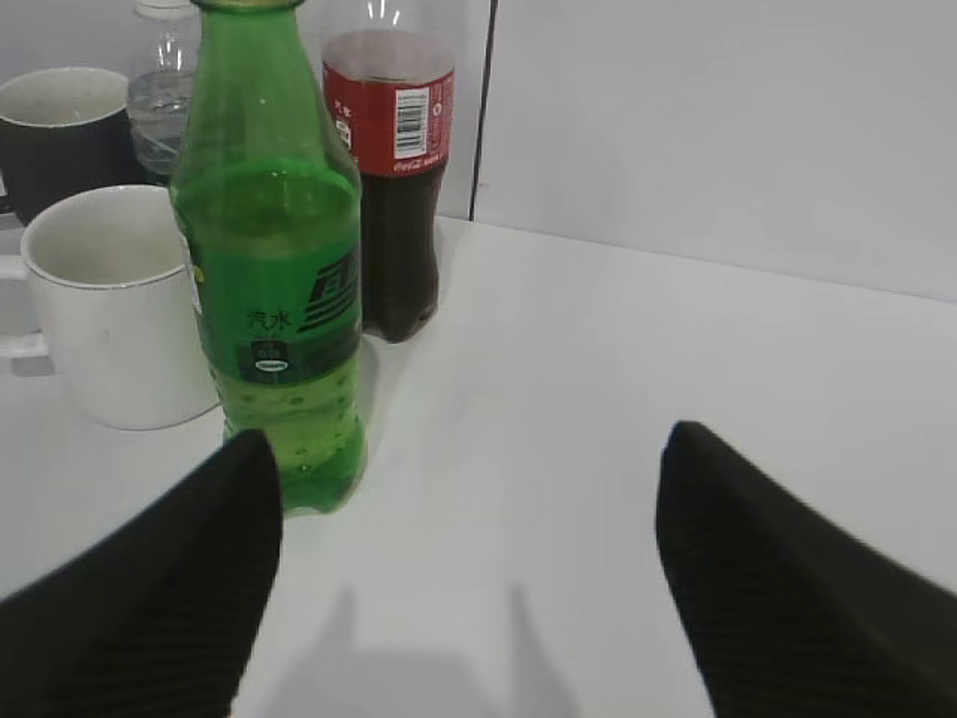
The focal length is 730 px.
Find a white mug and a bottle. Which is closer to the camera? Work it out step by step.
White mug: pixel (100, 258), depth ≈ 33.2 cm
Bottle: pixel (266, 195), depth ≈ 19.7 cm
Depths: 19.7 < 33.2
Closer to the camera: bottle
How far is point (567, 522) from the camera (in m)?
0.302
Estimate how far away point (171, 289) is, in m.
0.287
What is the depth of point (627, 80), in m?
0.398
